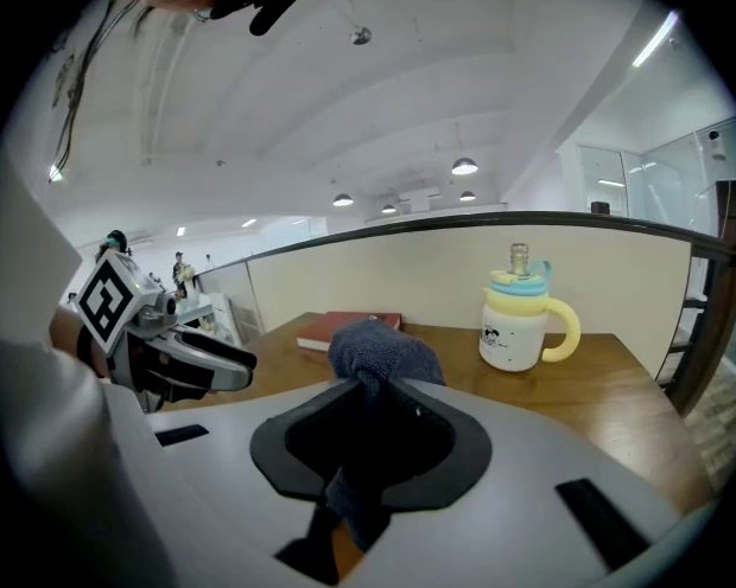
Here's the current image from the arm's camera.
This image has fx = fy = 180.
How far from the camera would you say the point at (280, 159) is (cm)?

around 349.6cm

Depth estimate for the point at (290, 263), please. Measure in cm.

around 70.4cm

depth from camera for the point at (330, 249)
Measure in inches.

around 22.5in

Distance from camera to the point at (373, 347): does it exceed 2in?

yep

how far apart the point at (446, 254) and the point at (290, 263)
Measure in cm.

around 59.6cm

